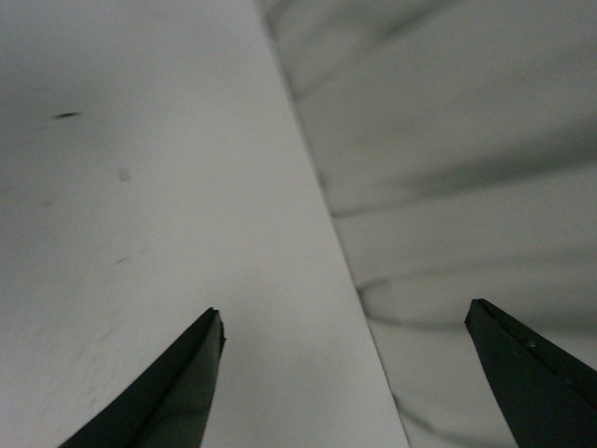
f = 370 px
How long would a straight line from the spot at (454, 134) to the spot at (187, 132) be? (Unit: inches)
About 9.7 inches.
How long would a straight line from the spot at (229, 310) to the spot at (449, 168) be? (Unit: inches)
About 9.3 inches.
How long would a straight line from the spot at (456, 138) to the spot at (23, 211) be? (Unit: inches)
About 13.3 inches.
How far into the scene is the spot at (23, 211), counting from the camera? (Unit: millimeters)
About 251 millimeters.
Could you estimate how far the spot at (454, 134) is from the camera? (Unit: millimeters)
About 322 millimeters.
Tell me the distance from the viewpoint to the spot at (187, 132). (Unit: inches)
About 14.1 inches.
